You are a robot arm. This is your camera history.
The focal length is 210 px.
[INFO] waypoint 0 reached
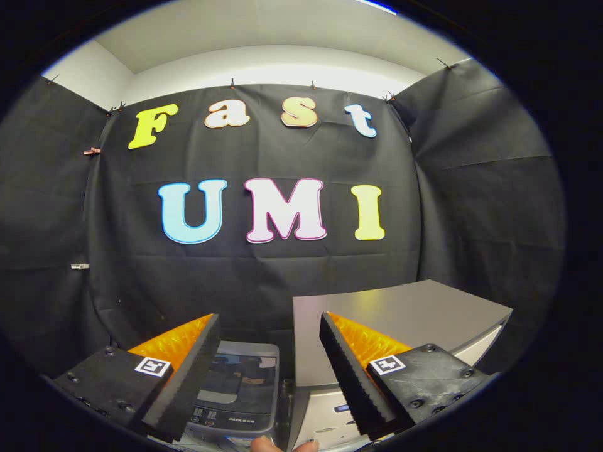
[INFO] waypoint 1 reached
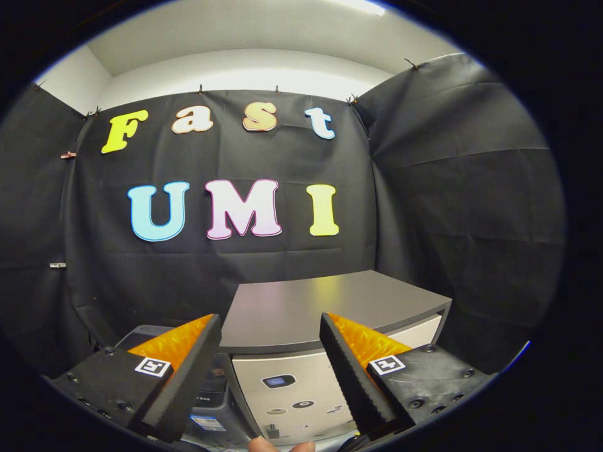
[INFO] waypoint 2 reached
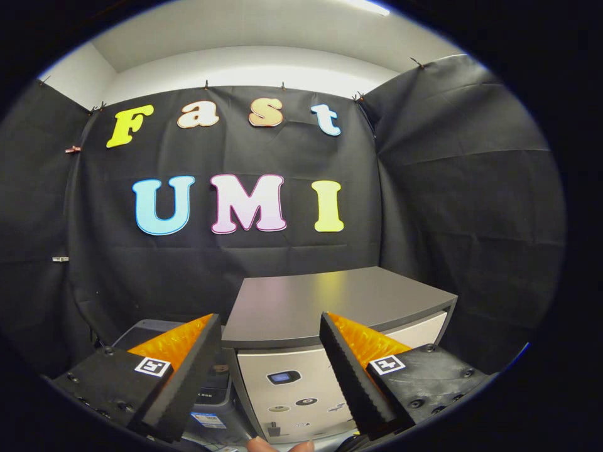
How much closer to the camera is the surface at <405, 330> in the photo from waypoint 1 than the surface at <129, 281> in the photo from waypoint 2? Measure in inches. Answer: 17.9in
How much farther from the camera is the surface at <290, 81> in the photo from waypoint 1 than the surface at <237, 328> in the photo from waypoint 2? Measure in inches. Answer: 34.6in
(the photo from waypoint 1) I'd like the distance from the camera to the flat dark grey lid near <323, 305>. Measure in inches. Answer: ~13.4in
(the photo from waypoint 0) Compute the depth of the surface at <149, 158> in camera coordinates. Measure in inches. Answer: ~30.6in
